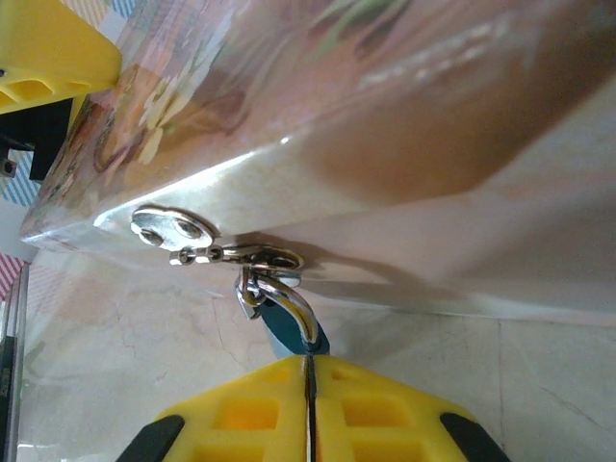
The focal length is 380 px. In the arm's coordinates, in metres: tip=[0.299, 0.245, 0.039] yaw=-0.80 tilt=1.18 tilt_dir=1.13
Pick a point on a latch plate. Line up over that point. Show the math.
Latch plate: pixel (173, 229)
Spot straight below the gripper: (376, 393)
Offset right in the image ≈ 0.010 m (measured parallel to the ground, though from here the point appears left of the landing spot)
Offset up in the image ≈ 0.014 m
Image right, in the arm's axes = (cos(yaw), sin(yaw)) = (cos(-0.80), sin(-0.80)) = (0.697, -0.717)
Image up, in the arm's axes = (-sin(yaw), cos(yaw)) = (0.717, 0.697)
Move = offset right · image right + offset up · image up = 0.010 · (0.697, -0.717) + 0.014 · (0.717, 0.697) = (0.017, 0.003) m
Target = tip + move = (0.299, 0.245) + (0.017, 0.003) = (0.316, 0.248) m
Length of the move = √(0.017² + 0.003²) = 0.017 m
Already lined up (within 0.02 m)? 0.017 < 0.02, so yes
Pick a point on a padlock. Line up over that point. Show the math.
Padlock: pixel (289, 332)
Spot straight below the gripper: (376, 393)
Offset right in the image ≈ -0.004 m
Offset up in the image ≈ 0.011 m
Image right, in the arm's axes = (cos(yaw), sin(yaw)) = (cos(-0.80), sin(-0.80)) = (0.697, -0.717)
Image up, in the arm's axes = (-sin(yaw), cos(yaw)) = (0.717, 0.697)
Move = offset right · image right + offset up · image up = -0.004 · (0.697, -0.717) + 0.011 · (0.717, 0.697) = (0.005, 0.011) m
Target = tip + move = (0.299, 0.245) + (0.005, 0.011) = (0.304, 0.256) m
Length of the move = √(0.005² + 0.011²) = 0.012 m
Already lined up (within 0.02 m)? 0.012 < 0.02, so yes
